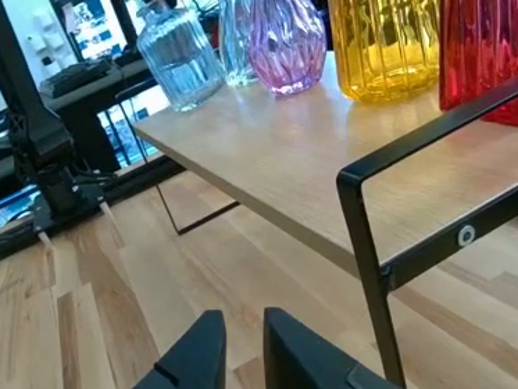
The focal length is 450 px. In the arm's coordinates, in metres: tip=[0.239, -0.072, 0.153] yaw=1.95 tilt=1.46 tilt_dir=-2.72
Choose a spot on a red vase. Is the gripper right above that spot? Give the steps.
Red vase: at (504, 35)
Going straight down, the gripper lands: below the picture
Error right in the picture: about 0.131 m
Error up in the picture: about 0.119 m
Picture right, in the arm's axes = (cos(yaw), sin(yaw)) = (cos(1.95), sin(1.95)) = (-0.370, 0.929)
Picture up, in the arm's axes = (-sin(yaw), cos(yaw)) = (-0.929, -0.370)
Move = error right * picture right + error up * picture up = 0.131 * (-0.370, 0.929) + 0.119 * (-0.929, -0.370) = (-0.159, 0.078) m
Goal = tip + move = (0.239, -0.072) + (-0.159, 0.078) = (0.080, 0.006) m
Length of the move = sqrt((-0.159)^2 + 0.078^2) = 0.177 m
Lined up (within 0.02 m)? 0.177 >= 0.02, so no
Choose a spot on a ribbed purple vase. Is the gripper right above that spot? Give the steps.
Ribbed purple vase: at (289, 42)
Going straight down, the gripper lands: below the picture
Error right in the picture: about 0.072 m
Error up in the picture: about 0.288 m
Picture right, in the arm's axes = (cos(yaw), sin(yaw)) = (cos(1.95), sin(1.95)) = (-0.370, 0.929)
Picture up, in the arm's axes = (-sin(yaw), cos(yaw)) = (-0.929, -0.370)
Move = error right * picture right + error up * picture up = 0.072 * (-0.370, 0.929) + 0.288 * (-0.929, -0.370) = (-0.294, -0.040) m
Goal = tip + move = (0.239, -0.072) + (-0.294, -0.040) = (-0.055, -0.112) m
Length of the move = sqrt((-0.294)^2 + (-0.040)^2) = 0.297 m
Lined up (within 0.02 m)? 0.297 >= 0.02, so no
